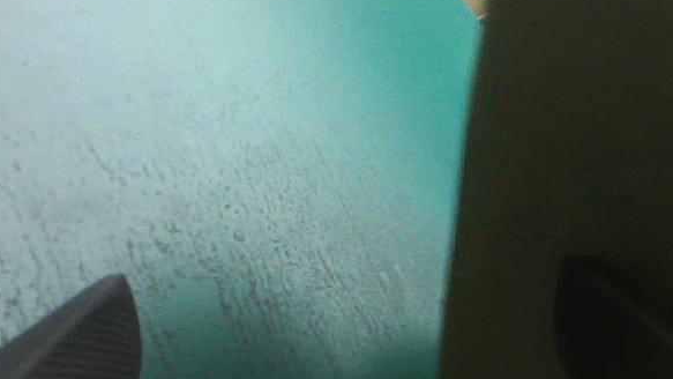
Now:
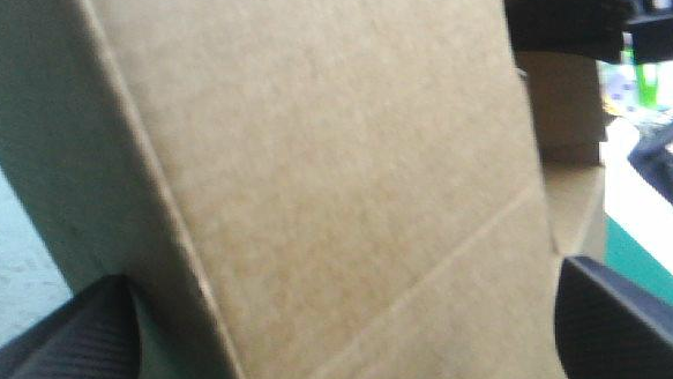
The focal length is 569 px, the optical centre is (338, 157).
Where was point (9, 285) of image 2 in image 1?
[117, 192]
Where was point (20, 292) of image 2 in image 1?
[126, 201]
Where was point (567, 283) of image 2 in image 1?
on the gripper
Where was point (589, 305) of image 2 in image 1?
on the gripper
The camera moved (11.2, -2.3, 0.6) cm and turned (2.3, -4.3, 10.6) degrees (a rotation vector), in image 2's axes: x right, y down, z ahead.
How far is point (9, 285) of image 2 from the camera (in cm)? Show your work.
Match in image 1: (117, 192)
Lens distortion: small
With the camera's turn undone = (117, 192) rotated by (-2.3, 4.3, -10.6) degrees = (176, 249)
Disparity in x = 176 - 9 = 167 px
Pixels from centre = 176 - 338 = -162 px
Depth = (focal length * move right - pixels from centre * move ahead) / disparity = (569 * 11.2 - (-162) * 0.6) / 167 = (6372.8 - (-97.2)) / 167 = 6470 / 167 = 38.7 cm
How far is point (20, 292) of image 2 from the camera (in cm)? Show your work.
Match in image 1: (126, 201)
Lens distortion: small
With the camera's turn undone = (126, 201) rotated by (-2.3, 4.3, -10.6) degrees = (186, 256)
Disparity in x = 186 - 20 = 166 px
Pixels from centre = 186 - 338 = -152 px
Depth = (focal length * move right - pixels from centre * move ahead) / disparity = (569 * 11.2 - (-152) * 0.6) / 166 = (6372.8 - (-91.2)) / 166 = 6464 / 166 = 38.9 cm
